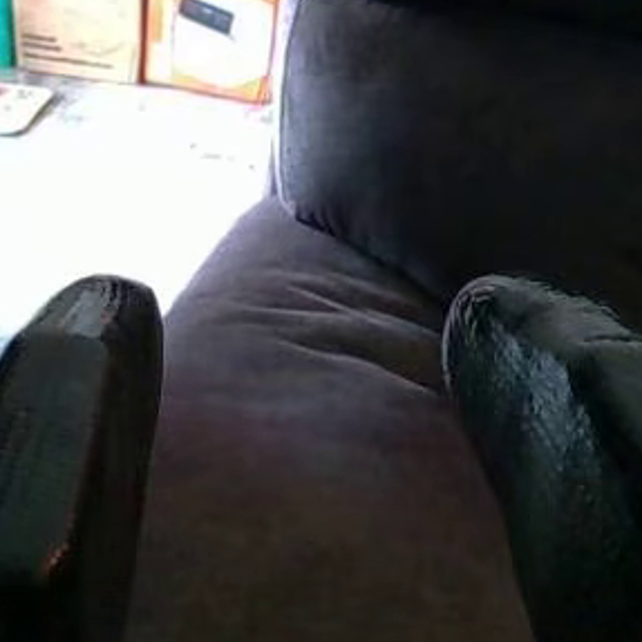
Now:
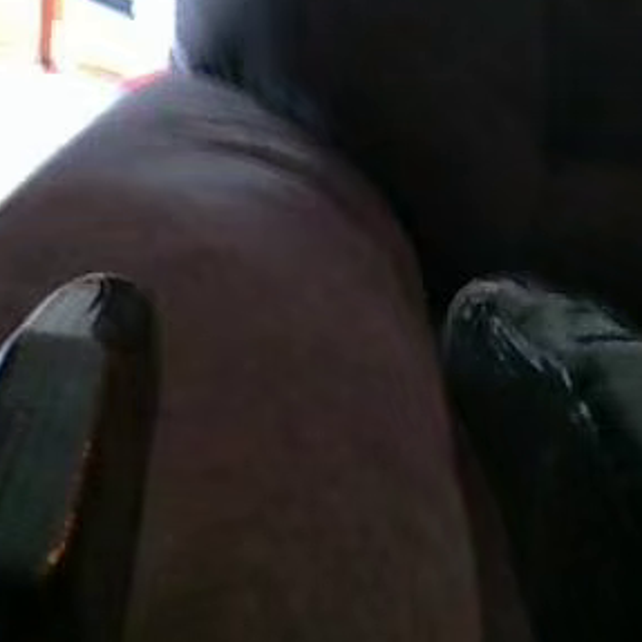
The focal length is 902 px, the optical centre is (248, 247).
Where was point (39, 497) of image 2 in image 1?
on the gripper
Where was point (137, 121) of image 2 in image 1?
[244, 308]
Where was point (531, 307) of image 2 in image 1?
on the gripper
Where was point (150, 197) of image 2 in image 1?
[261, 457]
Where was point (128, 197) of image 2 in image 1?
[238, 459]
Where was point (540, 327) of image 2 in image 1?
on the gripper
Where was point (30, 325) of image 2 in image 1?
on the gripper
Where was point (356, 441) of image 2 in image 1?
out of view
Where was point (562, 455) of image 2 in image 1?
on the gripper
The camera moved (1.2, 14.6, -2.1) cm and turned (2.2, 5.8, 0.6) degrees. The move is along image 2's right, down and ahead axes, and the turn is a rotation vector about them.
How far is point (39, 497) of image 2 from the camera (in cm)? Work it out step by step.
Same point in image 1: it moves with the camera, so can't triangulate
Depth ≈ 6.0 cm
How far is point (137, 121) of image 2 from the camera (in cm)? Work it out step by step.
Same point in image 1: (244, 308)
Lens distortion: small
With the camera's turn undone = (244, 308) rotated by (-2.2, -5.8, -0.6) degrees = (153, 344)
Disparity in y = 344 - 121 = 223 px
Pixels from centre = 344 - 247 = 97 px
Depth = (focal length · move down - pixels from centre · move ahead) / disparity = (902 · 14.6 - 97 · (-2.1)) / 223 = (13169.2 - (-203.7)) / 223 = 13372.9 / 223 = 60.0 cm
